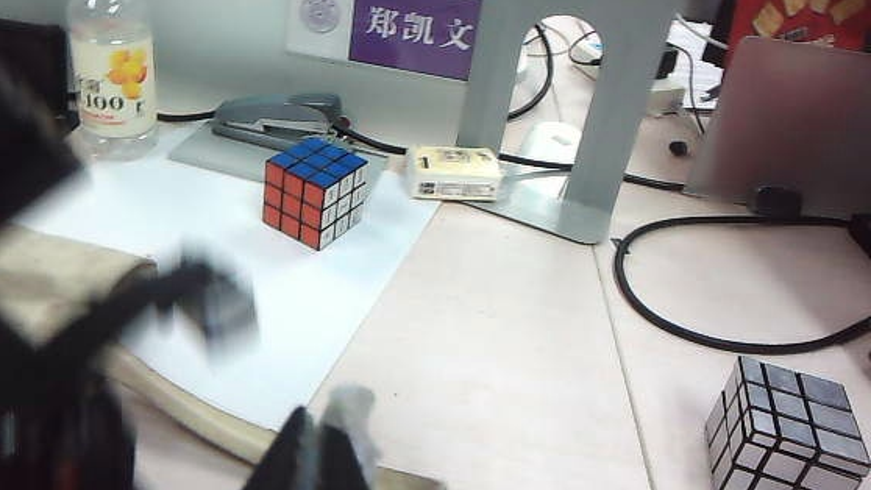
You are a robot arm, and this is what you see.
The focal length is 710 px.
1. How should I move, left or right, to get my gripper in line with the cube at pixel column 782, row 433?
Right
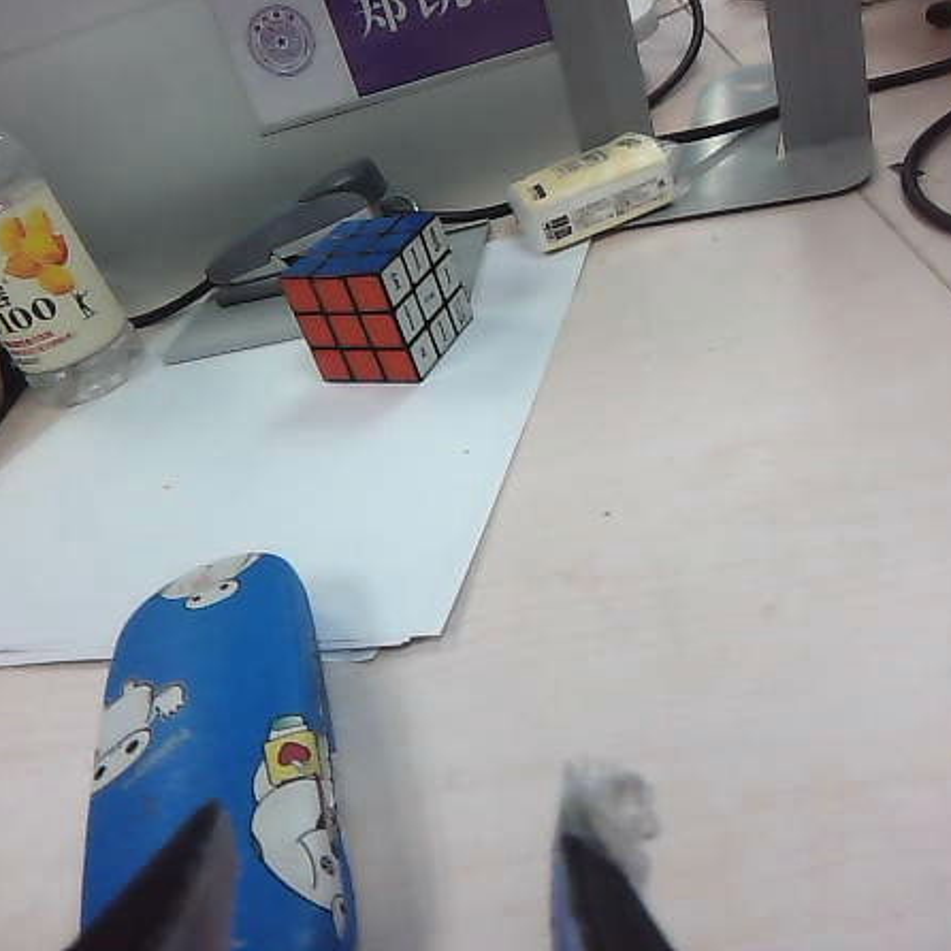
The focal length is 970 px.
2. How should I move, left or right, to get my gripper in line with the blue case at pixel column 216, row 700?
Left
